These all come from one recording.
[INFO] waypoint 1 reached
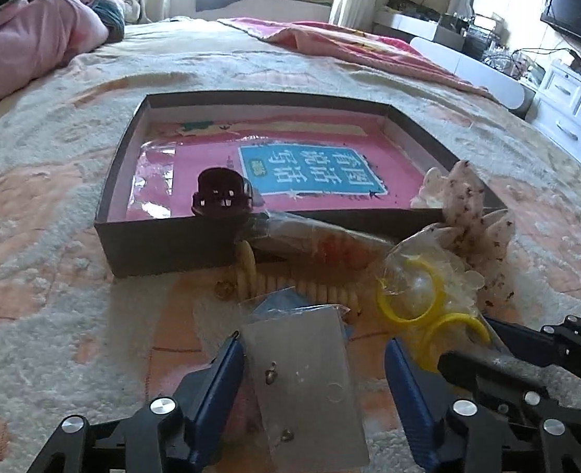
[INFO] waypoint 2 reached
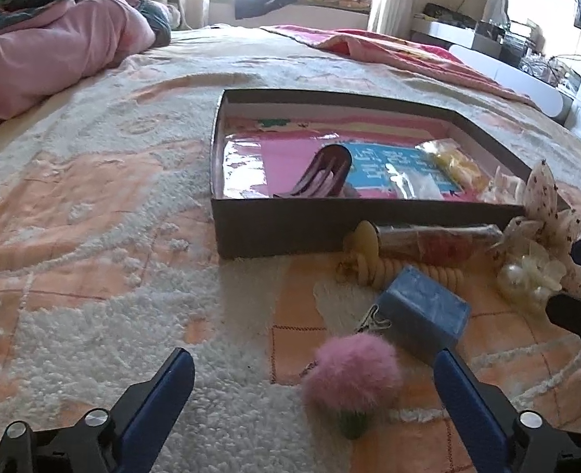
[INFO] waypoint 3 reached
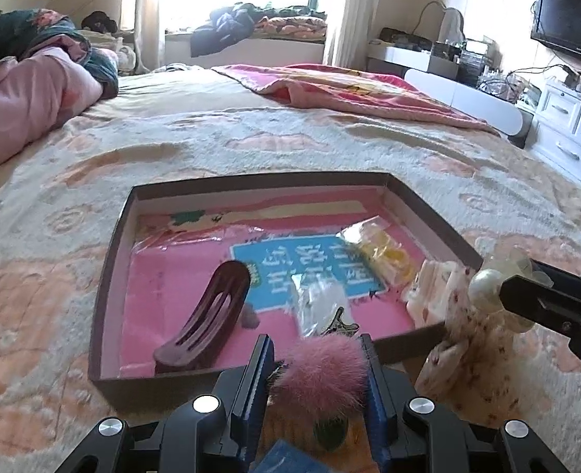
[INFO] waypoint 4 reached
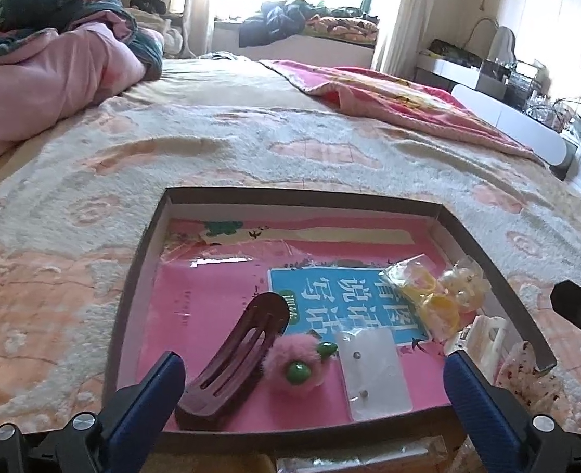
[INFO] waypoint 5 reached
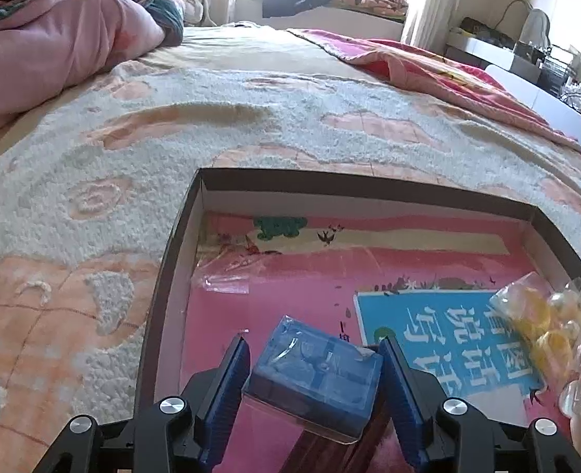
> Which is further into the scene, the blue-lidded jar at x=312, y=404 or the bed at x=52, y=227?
the bed
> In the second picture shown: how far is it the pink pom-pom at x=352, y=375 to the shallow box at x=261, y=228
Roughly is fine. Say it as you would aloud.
ninety-five millimetres
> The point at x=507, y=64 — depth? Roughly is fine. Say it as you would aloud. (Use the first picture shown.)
one thousand five hundred fifty-two millimetres
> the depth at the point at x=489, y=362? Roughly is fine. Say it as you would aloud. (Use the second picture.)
one hundred thirty-two millimetres
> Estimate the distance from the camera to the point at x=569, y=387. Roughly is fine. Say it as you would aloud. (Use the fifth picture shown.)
one hundred twenty-eight millimetres
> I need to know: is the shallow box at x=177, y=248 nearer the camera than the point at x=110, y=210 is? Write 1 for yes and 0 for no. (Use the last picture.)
1
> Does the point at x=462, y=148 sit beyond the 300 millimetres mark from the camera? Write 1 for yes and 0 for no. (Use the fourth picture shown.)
1
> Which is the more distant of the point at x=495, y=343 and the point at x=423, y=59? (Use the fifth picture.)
the point at x=423, y=59
